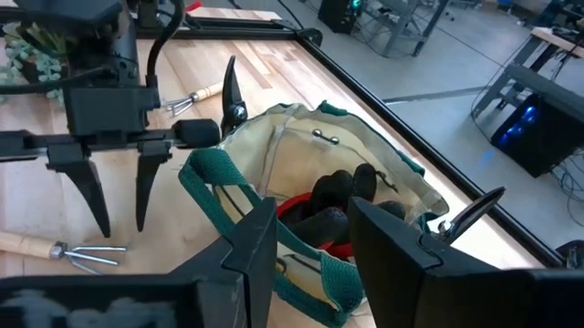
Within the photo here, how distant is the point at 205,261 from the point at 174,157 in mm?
357

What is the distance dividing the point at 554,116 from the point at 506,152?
1.328 ft

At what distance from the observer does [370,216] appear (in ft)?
0.284

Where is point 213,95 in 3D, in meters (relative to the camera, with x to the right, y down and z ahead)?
(-0.130, -0.114, 0.507)

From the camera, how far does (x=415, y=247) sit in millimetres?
68

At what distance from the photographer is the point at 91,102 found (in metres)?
0.203

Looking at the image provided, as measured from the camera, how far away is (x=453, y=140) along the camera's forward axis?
92.84 inches

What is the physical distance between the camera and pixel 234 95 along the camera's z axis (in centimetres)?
26.6

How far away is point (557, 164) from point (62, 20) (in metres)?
2.900

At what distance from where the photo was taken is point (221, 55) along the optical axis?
621mm

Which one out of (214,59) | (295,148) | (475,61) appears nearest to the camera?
(295,148)

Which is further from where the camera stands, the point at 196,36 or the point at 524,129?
the point at 524,129

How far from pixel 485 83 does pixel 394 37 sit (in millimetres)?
1241

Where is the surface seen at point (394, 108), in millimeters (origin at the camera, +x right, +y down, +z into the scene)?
(868, -445, 2482)

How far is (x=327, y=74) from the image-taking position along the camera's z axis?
68.7 cm

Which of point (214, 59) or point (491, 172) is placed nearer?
point (214, 59)

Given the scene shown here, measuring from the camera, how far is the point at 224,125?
0.270 meters
